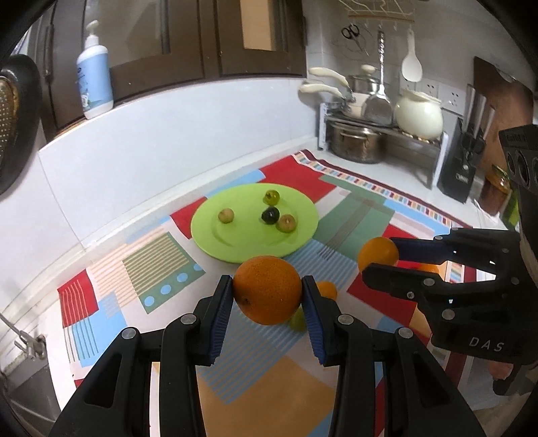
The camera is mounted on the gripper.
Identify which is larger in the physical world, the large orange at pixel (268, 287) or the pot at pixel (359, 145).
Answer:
The pot
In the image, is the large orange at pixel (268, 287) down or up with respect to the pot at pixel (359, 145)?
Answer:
Down
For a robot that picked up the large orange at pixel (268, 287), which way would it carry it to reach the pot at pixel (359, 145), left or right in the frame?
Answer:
Right
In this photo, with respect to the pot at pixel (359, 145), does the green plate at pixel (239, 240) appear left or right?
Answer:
Left
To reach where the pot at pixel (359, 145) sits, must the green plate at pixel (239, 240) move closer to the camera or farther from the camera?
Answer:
Farther
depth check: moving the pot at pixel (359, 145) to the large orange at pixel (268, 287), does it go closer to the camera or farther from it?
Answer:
Closer
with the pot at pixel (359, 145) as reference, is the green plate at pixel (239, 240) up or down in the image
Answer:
Down
